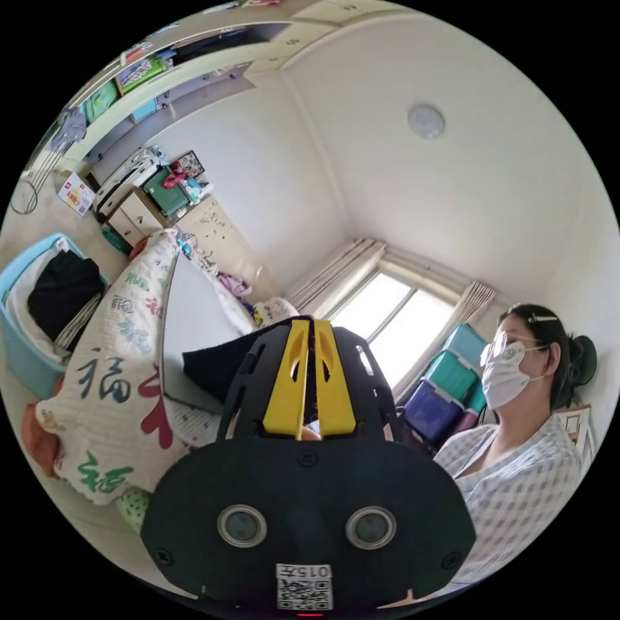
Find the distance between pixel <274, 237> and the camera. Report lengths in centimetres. 270.7 centimetres
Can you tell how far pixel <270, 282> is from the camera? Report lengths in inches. 120.4 inches
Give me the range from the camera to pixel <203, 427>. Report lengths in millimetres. 266 millimetres
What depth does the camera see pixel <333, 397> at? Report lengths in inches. 2.8 inches
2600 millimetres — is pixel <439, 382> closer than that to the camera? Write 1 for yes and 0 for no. 1
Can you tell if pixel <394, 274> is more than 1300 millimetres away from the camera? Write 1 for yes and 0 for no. 1
